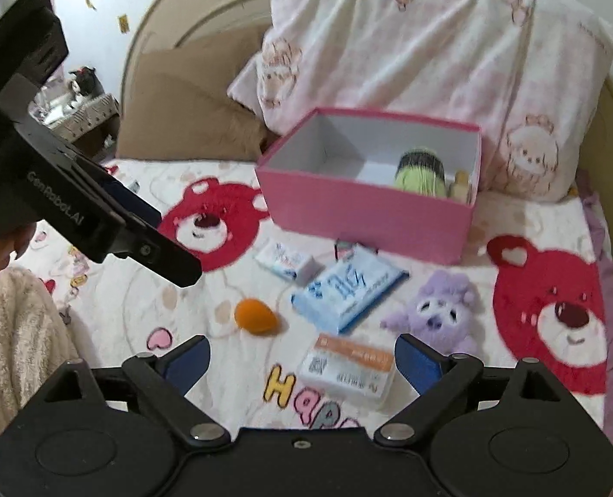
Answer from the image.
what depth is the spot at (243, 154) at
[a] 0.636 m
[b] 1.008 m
a
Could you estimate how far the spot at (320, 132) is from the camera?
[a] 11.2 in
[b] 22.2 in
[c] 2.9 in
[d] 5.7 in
b
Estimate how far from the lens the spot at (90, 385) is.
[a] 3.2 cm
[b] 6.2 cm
b
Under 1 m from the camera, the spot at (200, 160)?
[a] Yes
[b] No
a
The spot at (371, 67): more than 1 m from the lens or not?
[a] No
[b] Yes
a
